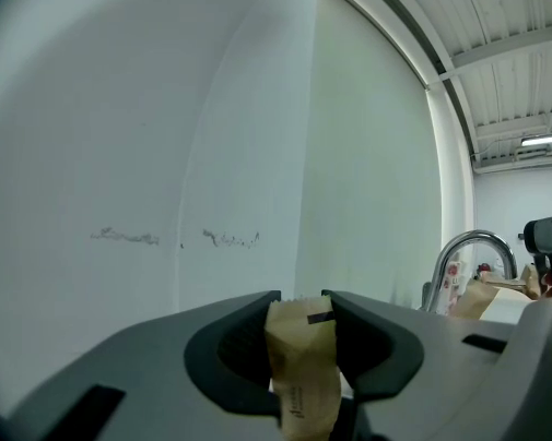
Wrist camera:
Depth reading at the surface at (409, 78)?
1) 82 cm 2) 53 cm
1)
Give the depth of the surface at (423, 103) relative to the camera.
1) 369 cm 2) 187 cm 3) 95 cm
3)
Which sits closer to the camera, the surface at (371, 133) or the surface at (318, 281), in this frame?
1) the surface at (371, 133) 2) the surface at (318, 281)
2)
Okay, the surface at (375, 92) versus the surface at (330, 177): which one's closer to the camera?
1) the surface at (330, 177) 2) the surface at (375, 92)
1)
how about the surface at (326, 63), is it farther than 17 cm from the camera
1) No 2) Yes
2)
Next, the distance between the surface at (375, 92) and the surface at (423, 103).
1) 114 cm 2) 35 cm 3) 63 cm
1)
